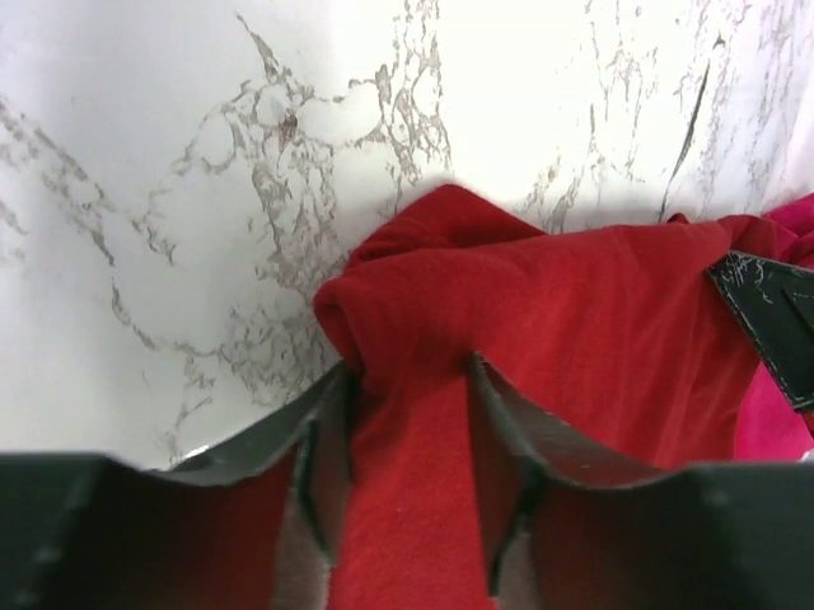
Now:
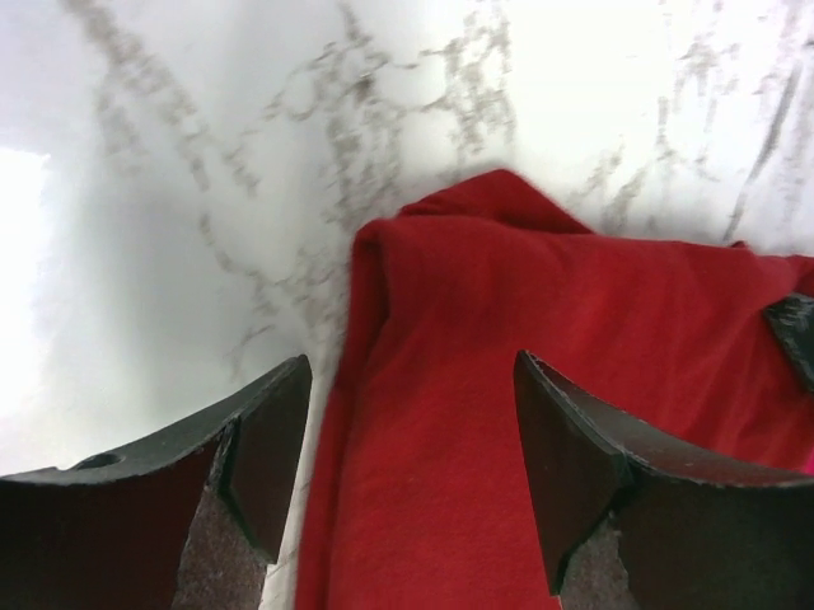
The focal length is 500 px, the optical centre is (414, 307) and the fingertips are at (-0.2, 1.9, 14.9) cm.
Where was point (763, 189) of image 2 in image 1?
[685, 184]
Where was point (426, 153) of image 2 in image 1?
[363, 189]
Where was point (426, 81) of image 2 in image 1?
[357, 113]
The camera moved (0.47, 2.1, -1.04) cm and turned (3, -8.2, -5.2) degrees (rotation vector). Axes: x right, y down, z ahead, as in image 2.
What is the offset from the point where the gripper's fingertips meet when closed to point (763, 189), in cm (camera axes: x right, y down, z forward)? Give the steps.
In image 1: (685, 184)
Lens distortion: small
Without the rotation = (685, 184) rotated by (-3, 8.2, 5.2) degrees = (793, 231)
Disparity in y = 231 - 189 = 42 px
Pixels from centre = 231 - 307 = -76 px
Depth = (focal length * move down - pixels from centre * move ahead) / disparity = (500 * 2.1 - (-76) * (-1.04)) / 42 = (1050 - 79.04) / 42 = 970.96 / 42 = 23.1 cm
Right of the camera: about 16.4 cm
Down from the camera: about -5.5 cm
From the fingertips = (right, down, depth) - fingertips = (16.4, -5.5, 23.1) - (-0.2, 1.9, 14.9) = (16.6, -7.4, 8.2) cm
Is that point where the fingertips would close? no
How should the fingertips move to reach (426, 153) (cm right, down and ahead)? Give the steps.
In image 1: (363, 189)
Lens distortion: small
Without the rotation = (363, 189) rotated by (-3, 8.2, 5.2) degrees = (444, 216)
Disparity in y = 216 - 153 = 63 px
Pixels from centre = 216 - 307 = -91 px
Depth = (focal length * move down - pixels from centre * move ahead) / disparity = (500 * 2.1 - (-91) * (-1.04)) / 63 = (1050 - 94.64) / 63 = 955.36 / 63 = 15.2 cm
Right of the camera = (x - centre x) * depth / focal length = (426 - 414) * 15.2 / 500 = 0.4 cm
Down from the camera = (y - centre y) * depth / focal length = (153 - 307) * 15.2 / 500 = -4.7 cm
From the fingertips = (right, down, depth) - fingertips = (0.4, -4.7, 15.2) - (-0.2, 1.9, 14.9) = (0.6, -6.6, 0.3) cm
Is that point where the fingertips would close? no
